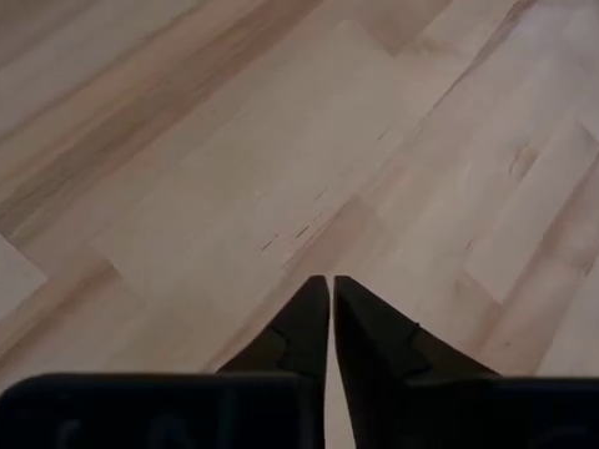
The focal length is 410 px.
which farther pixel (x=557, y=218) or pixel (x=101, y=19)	pixel (x=557, y=218)
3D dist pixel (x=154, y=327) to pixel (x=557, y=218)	31.5 centimeters
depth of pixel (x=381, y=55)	30.6 centimeters
